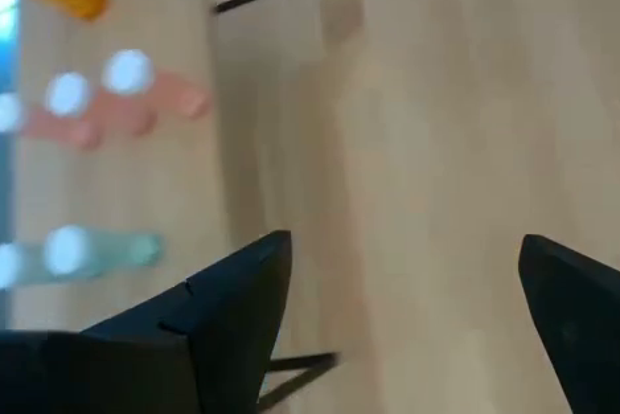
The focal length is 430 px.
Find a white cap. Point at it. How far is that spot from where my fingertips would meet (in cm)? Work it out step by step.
Where the fingertips would meet: at (408, 254), depth ≈ 11.0 cm
White cap: at (128, 70), depth ≈ 24.5 cm
Ahead = object depth - fingertip depth = 24.5 - 11.0 = 13.5 cm
Right of the fingertips ≈ -14.9 cm
Down from the fingertips ≈ -8.2 cm
Straight-line distance = √(ahead² + right² + down²) = √(13.5² + (-14.9)² + (-8.2)²) = 21.7 cm
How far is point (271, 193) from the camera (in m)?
0.442
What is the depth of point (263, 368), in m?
0.089
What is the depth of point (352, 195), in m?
0.416
